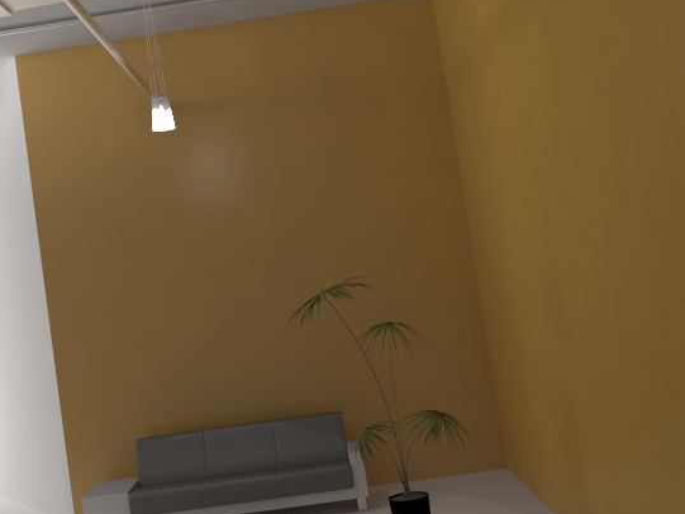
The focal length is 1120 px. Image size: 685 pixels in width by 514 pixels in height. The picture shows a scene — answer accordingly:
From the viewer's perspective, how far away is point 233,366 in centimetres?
1054

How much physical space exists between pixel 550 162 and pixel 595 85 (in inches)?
50.1

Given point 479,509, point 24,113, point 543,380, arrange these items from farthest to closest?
point 24,113
point 479,509
point 543,380

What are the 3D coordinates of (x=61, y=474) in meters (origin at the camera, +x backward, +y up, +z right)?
(-10.67, -2.08, -2.69)

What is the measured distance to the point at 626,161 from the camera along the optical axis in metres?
5.48

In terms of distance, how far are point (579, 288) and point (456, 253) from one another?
152 inches

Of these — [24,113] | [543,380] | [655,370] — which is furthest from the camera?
[24,113]

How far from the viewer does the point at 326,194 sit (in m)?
10.6

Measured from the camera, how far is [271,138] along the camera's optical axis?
1058 cm

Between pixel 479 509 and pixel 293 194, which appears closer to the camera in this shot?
pixel 479 509

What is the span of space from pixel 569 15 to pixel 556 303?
6.99ft

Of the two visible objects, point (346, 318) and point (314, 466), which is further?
point (346, 318)

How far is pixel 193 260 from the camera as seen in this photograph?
10.5 m

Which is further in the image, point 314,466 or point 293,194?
point 293,194

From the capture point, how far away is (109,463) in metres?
10.5

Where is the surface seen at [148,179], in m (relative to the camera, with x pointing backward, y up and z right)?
(-10.53, 0.74, -1.84)

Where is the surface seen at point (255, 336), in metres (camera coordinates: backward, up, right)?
(-10.55, -0.74, -0.82)

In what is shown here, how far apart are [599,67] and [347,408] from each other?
18.3 ft

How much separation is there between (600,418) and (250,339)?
4.44 metres

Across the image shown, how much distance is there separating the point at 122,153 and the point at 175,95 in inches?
29.6

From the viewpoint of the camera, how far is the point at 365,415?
34.7 ft

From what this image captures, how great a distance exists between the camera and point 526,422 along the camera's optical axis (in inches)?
365

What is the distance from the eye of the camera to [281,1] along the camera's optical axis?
10.1 m
